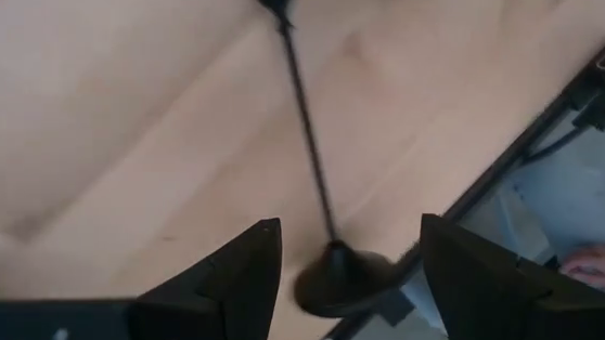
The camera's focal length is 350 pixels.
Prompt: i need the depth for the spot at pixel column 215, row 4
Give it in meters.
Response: 0.211

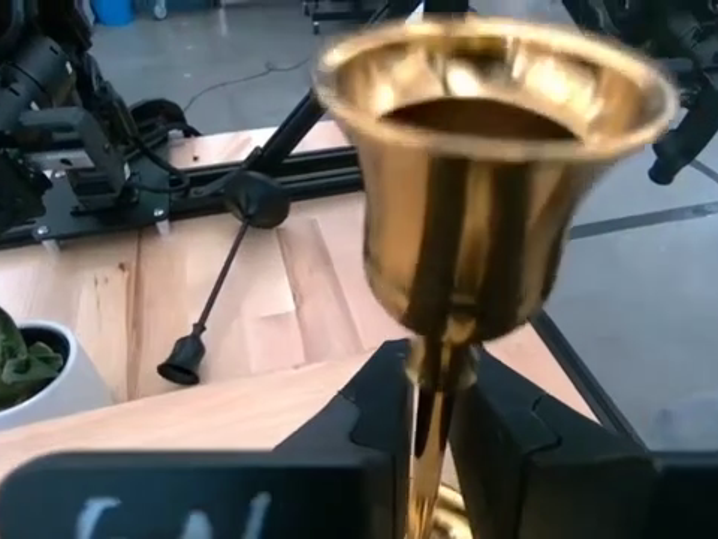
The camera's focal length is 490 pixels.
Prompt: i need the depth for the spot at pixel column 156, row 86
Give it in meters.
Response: 2.797

